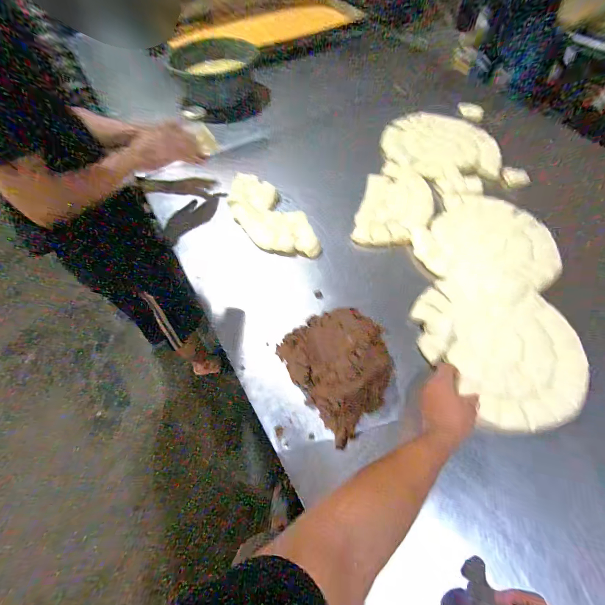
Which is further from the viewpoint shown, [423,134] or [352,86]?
[352,86]

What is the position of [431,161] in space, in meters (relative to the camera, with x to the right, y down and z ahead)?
(0.357, -0.388, 0.890)

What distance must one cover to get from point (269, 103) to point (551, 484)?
1.259m

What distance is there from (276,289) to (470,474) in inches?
18.98

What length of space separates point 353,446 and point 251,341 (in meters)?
0.268

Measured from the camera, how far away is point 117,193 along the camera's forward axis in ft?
2.486

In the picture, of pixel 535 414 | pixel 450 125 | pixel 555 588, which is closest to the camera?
pixel 555 588

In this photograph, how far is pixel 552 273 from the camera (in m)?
0.695

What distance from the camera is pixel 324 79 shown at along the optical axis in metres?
1.097

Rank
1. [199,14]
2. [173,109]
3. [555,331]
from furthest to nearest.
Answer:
[173,109], [199,14], [555,331]

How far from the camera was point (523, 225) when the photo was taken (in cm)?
75.4

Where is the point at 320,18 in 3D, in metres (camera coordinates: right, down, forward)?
(0.077, -1.191, 1.364)

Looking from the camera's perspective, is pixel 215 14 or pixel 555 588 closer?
pixel 555 588

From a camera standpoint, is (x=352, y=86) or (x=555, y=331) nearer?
(x=555, y=331)

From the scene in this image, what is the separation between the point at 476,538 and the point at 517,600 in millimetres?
93

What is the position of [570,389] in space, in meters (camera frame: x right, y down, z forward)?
(0.470, 0.154, 0.560)

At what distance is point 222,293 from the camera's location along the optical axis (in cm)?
69.8

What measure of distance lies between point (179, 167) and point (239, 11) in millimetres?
905

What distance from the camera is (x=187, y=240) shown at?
2.491 feet

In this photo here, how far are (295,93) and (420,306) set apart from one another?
903 millimetres

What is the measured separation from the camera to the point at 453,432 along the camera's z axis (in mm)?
508

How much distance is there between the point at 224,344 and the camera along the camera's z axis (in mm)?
617

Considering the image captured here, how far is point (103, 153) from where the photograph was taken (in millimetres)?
698
